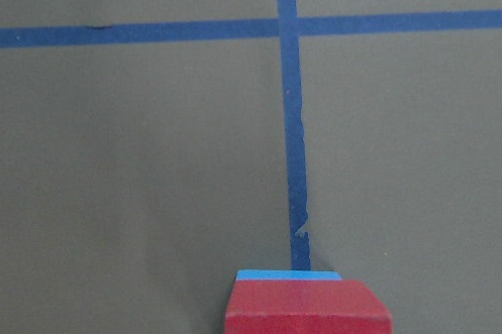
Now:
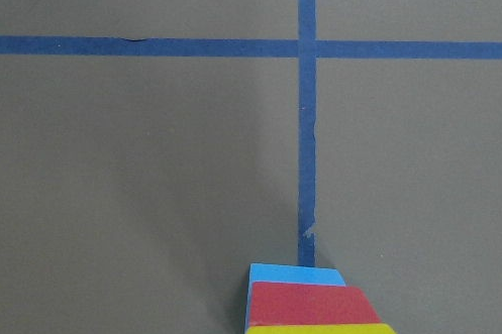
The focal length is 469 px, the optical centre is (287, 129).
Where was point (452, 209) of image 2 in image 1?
[460, 196]
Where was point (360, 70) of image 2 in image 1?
[347, 47]
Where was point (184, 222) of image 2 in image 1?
[160, 226]
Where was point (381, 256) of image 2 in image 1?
[385, 254]
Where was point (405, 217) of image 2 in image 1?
[409, 207]
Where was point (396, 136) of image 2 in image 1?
[392, 118]
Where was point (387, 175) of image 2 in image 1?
[385, 161]
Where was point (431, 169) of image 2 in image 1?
[434, 152]
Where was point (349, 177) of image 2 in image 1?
[344, 165]
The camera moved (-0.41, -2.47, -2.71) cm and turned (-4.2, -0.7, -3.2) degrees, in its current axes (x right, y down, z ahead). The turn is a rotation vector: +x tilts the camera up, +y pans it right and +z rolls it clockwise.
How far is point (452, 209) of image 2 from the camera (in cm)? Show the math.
Same point in image 1: (460, 196)
Lens distortion: small
With the camera's turn undone = (460, 196) rotated by (4.2, 0.7, 3.2) degrees = (462, 171)
Shift in y = 171 - 209 = -38 px
Pixels from centre = 171 - 129 = 42 px
Depth = (focal length * move down - pixels from centre * move ahead) / shift = (469 * (-2.47) - 42 * (-2.71)) / (-38) = (-1158.43 - (-113.82)) / (-38) = -1044.61 / (-38) = 27.5 cm
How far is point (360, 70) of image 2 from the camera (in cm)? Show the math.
Same point in image 1: (347, 47)
Lens distortion: small
With the camera's turn undone = (347, 47) rotated by (4.2, 0.7, 3.2) degrees = (359, 15)
Shift in y = 15 - 70 = -55 px
Pixels from centre = 15 - 129 = -114 px
Depth = (focal length * move down - pixels from centre * move ahead) / shift = (469 * (-2.47) - (-114) * (-2.71)) / (-55) = (-1158.43 - 308.94) / (-55) = -1467.37 / (-55) = 26.7 cm
